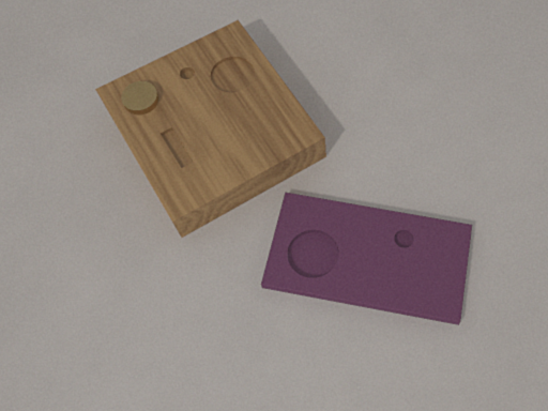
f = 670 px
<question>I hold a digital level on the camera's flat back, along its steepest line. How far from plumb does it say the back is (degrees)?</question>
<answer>64</answer>
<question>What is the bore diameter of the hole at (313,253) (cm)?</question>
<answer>4</answer>
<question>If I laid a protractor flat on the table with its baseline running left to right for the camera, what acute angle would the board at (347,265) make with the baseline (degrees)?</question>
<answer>14</answer>
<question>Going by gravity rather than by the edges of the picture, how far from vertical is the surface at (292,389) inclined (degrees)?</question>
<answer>90</answer>
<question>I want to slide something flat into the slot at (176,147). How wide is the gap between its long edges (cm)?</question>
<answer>1</answer>
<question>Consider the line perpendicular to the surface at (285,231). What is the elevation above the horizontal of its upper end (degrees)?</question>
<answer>90</answer>
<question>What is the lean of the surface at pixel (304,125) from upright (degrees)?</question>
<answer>90</answer>
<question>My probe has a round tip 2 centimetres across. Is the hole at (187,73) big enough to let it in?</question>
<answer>No.</answer>
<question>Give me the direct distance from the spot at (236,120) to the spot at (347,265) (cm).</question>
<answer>14</answer>
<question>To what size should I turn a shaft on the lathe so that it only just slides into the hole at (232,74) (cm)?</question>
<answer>3</answer>
